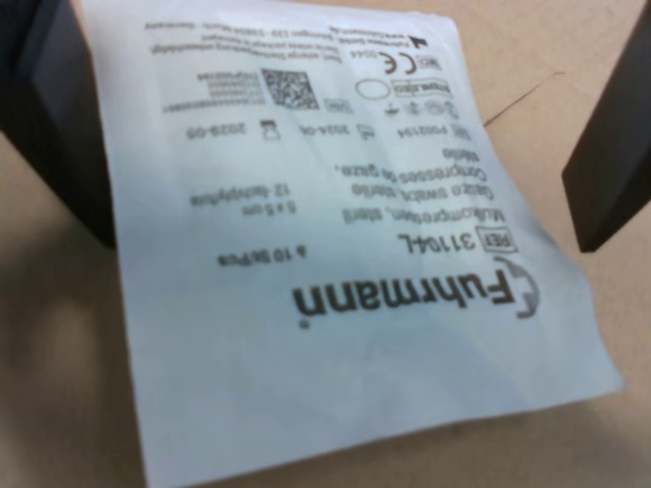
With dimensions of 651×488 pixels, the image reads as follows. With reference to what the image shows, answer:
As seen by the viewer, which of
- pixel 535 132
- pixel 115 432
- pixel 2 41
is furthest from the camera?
pixel 535 132

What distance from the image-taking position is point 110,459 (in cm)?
9.6

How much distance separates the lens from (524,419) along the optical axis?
11.2 centimetres

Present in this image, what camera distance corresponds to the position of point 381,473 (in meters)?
0.10

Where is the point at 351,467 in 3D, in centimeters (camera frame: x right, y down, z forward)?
(0.4, 3.6, 10.1)

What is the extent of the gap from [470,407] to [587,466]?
27 millimetres

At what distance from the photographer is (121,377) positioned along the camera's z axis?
0.10m

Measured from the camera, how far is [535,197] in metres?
0.14

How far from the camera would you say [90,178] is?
3.87 inches

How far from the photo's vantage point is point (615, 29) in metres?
0.19

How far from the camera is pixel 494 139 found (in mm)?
153

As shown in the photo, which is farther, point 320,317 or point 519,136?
point 519,136

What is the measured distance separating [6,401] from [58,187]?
3.4 cm

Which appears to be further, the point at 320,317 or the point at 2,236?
the point at 2,236

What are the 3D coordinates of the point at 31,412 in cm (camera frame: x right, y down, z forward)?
(-4.6, 2.6, 9.8)

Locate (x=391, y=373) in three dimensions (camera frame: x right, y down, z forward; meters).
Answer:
(0.010, 0.020, 0.095)

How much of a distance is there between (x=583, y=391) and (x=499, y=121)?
0.07 metres

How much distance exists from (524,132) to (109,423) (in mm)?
115

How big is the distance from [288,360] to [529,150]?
92 mm

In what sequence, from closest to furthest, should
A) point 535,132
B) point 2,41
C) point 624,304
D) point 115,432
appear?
point 2,41 < point 115,432 < point 624,304 < point 535,132

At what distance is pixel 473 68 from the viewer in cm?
16.7

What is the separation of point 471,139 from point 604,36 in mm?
82

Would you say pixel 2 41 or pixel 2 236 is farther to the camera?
pixel 2 236
